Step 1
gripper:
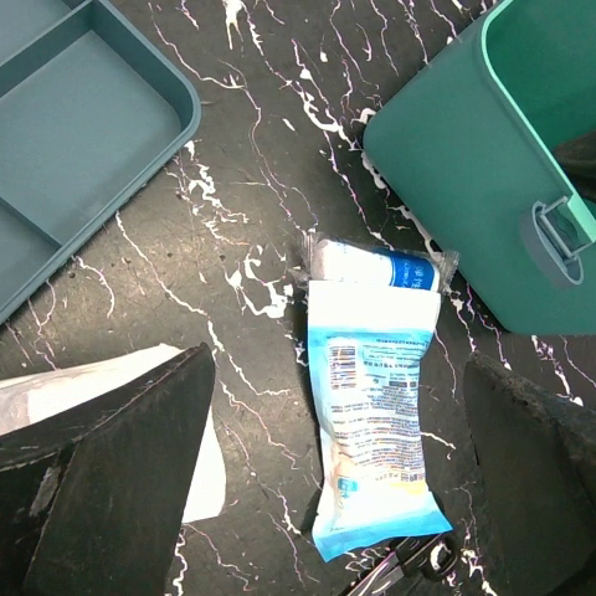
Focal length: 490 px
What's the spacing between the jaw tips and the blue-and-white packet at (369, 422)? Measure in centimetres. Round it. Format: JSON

{"estimate_cm": 16}

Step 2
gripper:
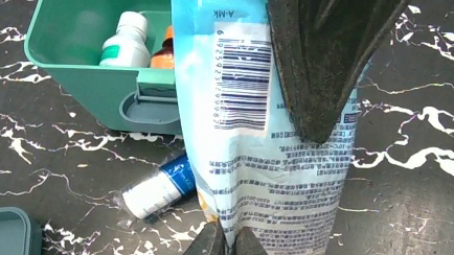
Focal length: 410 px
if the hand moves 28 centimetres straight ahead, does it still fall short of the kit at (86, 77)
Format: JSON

{"estimate": false}

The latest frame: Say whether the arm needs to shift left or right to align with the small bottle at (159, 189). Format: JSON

{"estimate": "left"}

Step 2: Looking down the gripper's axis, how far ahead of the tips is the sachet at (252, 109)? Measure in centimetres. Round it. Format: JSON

{"estimate_cm": 2}

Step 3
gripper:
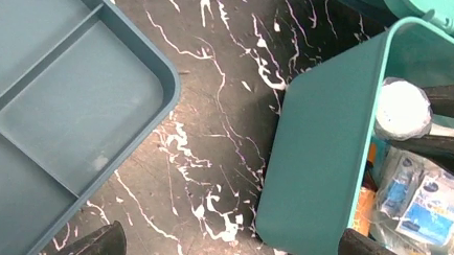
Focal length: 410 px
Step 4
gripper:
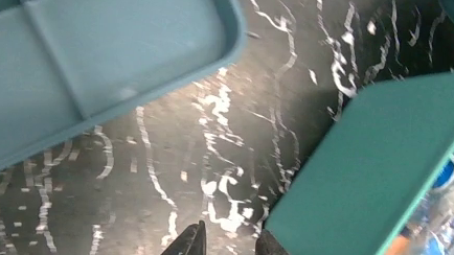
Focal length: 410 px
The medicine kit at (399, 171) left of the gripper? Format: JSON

{"estimate": false}

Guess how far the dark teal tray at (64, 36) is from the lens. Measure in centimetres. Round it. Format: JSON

{"estimate_cm": 24}

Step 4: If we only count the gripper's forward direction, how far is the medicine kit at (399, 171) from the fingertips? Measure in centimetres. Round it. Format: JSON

{"estimate_cm": 5}

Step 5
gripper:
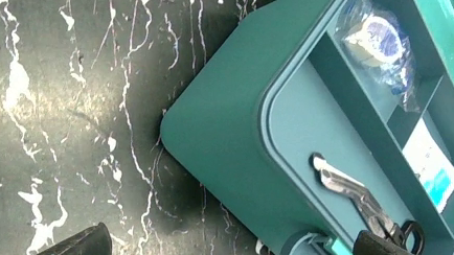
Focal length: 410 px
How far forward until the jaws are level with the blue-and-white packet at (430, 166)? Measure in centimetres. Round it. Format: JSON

{"estimate_cm": 14}

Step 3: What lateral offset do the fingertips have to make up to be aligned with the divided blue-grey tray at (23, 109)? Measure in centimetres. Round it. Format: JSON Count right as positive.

{"right_cm": -14}

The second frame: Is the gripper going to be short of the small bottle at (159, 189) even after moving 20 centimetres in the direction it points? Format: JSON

{"estimate": false}

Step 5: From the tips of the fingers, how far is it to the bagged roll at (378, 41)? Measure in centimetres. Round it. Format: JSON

{"estimate_cm": 18}

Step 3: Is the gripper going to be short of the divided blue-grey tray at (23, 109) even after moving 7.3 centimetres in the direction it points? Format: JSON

{"estimate": true}

